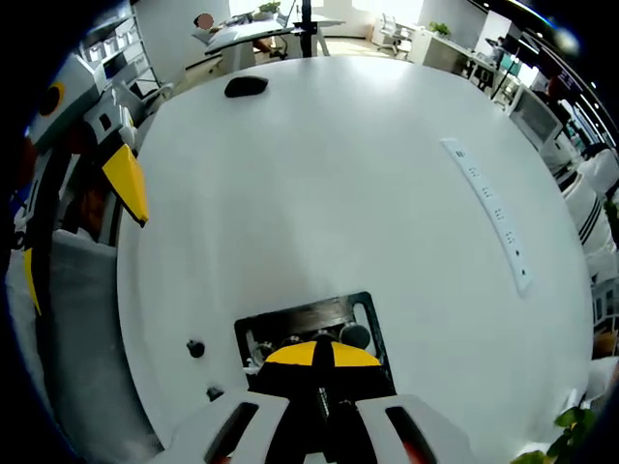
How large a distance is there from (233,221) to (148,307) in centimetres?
16.1

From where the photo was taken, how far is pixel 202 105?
320 mm

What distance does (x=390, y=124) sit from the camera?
0.293 meters

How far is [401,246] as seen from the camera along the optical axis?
21.9cm

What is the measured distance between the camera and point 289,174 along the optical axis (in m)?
0.248

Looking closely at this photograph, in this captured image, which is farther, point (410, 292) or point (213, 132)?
point (213, 132)

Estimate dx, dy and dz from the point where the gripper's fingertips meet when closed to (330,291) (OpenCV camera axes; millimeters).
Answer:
(8, -19, 75)

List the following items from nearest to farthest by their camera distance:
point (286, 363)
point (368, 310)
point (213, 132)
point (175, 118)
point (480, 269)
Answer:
1. point (286, 363)
2. point (368, 310)
3. point (480, 269)
4. point (213, 132)
5. point (175, 118)

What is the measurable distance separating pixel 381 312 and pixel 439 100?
52.9cm

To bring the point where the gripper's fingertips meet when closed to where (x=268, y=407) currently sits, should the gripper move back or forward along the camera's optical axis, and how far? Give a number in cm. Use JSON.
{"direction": "back", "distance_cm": 7.6}

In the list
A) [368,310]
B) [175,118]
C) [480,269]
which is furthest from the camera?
[175,118]

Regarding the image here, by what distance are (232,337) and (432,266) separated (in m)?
0.232

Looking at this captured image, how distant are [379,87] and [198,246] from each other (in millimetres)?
476

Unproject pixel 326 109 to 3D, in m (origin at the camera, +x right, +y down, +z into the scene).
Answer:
(0.014, -0.241, 0.300)

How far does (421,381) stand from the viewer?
167 millimetres

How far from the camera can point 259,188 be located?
0.788 ft

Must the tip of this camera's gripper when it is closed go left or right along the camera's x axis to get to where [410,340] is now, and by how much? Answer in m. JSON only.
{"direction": "right", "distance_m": 0.092}

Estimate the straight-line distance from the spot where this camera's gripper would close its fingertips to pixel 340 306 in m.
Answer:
0.035

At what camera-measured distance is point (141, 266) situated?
202 millimetres

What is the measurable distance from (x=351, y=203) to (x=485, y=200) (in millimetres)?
236

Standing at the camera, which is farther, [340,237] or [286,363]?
[340,237]

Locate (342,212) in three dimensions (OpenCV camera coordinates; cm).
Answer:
(2.8, -4.1, 23.1)

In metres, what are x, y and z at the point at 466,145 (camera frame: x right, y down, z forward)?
(0.296, -0.205, 0.293)

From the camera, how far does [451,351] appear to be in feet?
0.582

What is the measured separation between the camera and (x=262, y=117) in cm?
29.2

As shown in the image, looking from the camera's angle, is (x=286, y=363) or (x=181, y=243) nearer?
(x=286, y=363)

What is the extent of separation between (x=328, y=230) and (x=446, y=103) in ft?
1.592
